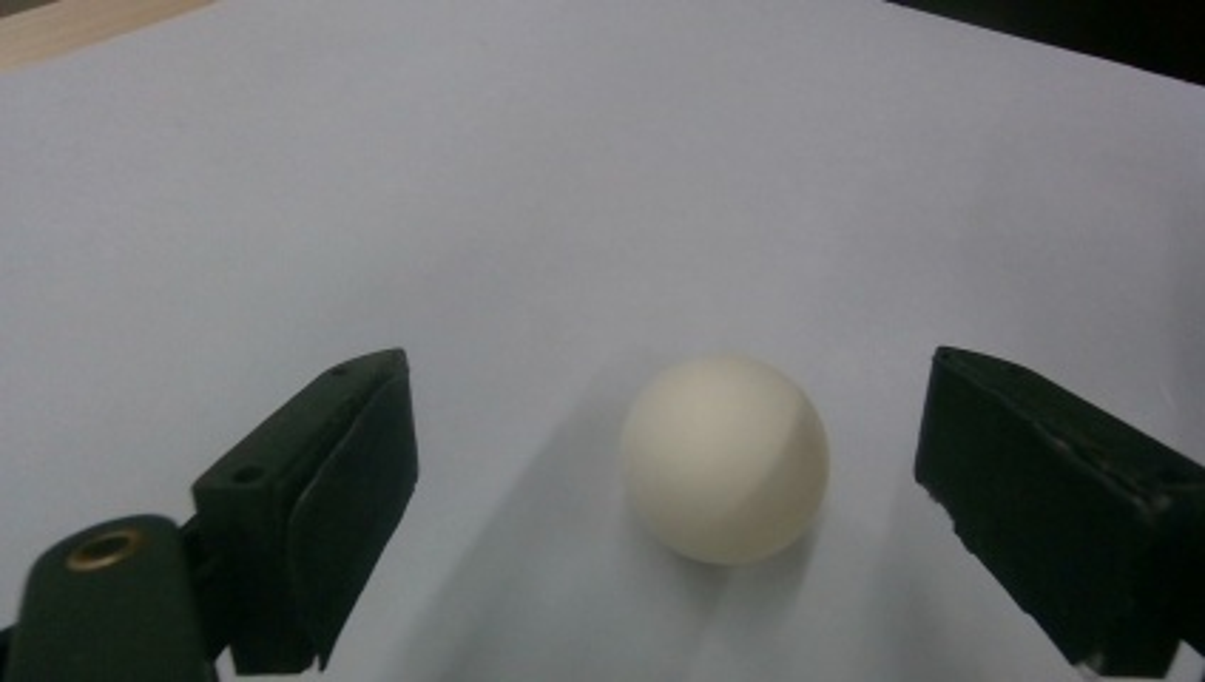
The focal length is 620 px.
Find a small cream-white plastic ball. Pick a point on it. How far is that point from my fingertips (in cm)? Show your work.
Where the fingertips would meet: pixel (655, 382), depth ≈ 11.4 cm
Small cream-white plastic ball: pixel (726, 458), depth ≈ 10.5 cm
Ahead = object depth − fingertip depth = 10.5 − 11.4 = -0.9 cm
Right of the fingertips ≈ 1.1 cm
Down from the fingertips ≈ 1.3 cm
Total distance = √(ahead² + right² + down²) = √((-0.9)² + 1.1² + 1.3²) = 1.9 cm
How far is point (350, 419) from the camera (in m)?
0.08
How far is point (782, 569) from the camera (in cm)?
12.9
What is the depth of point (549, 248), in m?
0.18
